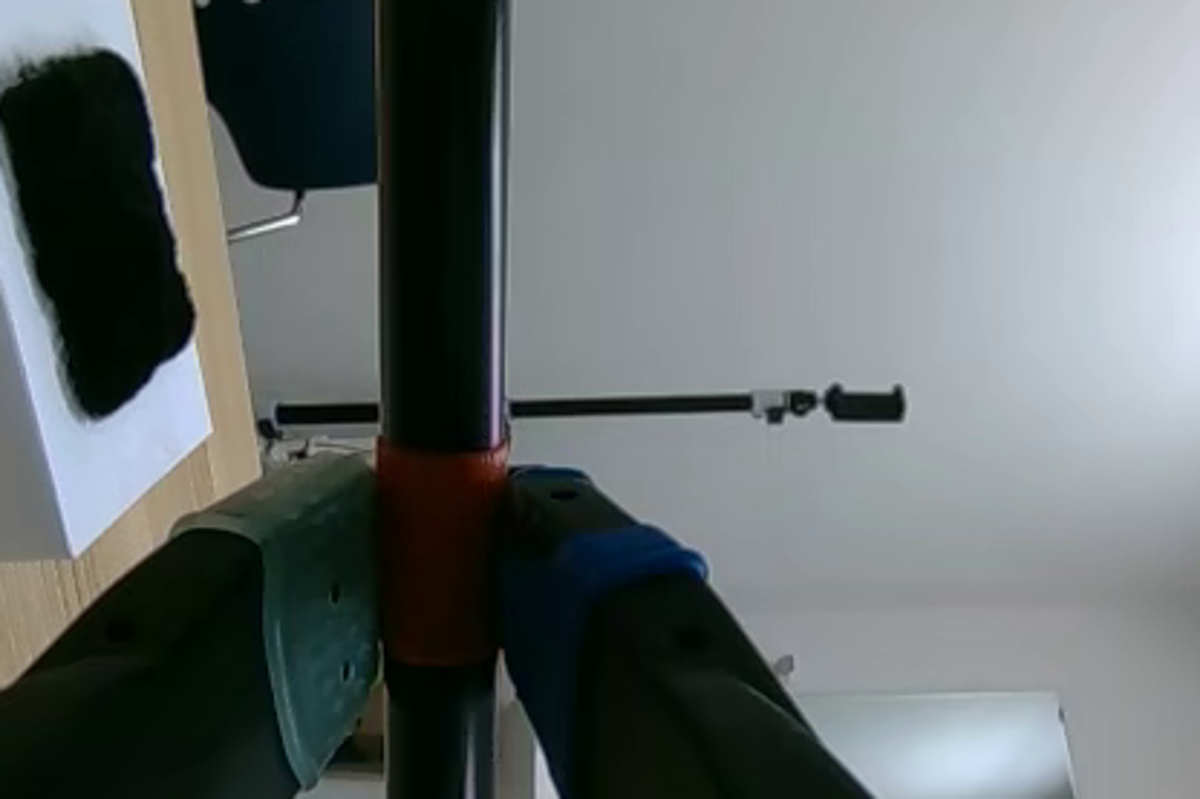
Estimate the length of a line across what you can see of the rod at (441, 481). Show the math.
True size ≈ 1.3 cm
Edges: (376, 481), (503, 481)
Size in pixels = 503 - 376 = 127 px
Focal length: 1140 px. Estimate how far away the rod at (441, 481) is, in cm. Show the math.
Depth = focal length * true size / size in pixels = 1140 * 1.3 / 127 = 11.7 cm
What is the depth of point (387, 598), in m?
0.120
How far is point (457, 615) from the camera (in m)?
0.120
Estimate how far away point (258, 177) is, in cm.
107.1
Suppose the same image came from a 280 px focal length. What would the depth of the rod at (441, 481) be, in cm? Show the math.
Depth = focal length * true size / size in pixels = 280 * 1.3 / 127 = 2.9 cm
